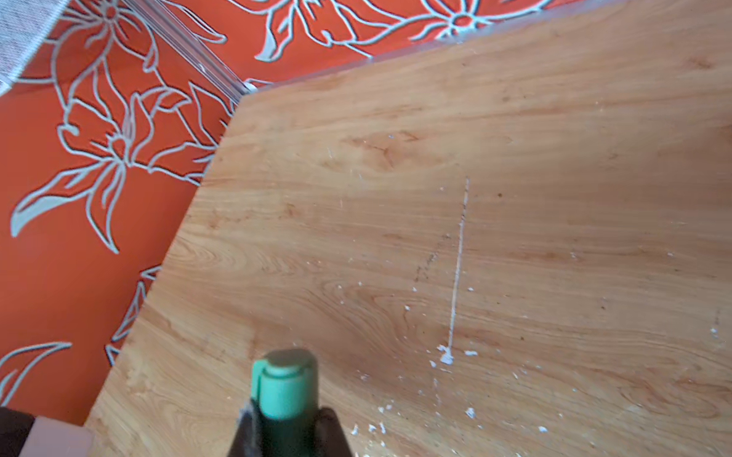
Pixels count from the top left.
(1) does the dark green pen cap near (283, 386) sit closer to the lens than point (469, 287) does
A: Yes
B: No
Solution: A
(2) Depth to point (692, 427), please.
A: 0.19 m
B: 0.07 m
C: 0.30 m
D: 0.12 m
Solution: C
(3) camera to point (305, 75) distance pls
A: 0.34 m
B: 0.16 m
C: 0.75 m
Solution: C
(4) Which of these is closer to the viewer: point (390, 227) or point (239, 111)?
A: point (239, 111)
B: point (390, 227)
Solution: B
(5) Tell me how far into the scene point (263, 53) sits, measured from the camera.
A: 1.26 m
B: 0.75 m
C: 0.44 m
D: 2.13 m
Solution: B
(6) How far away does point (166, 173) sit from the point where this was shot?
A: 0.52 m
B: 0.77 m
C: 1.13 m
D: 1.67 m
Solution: B
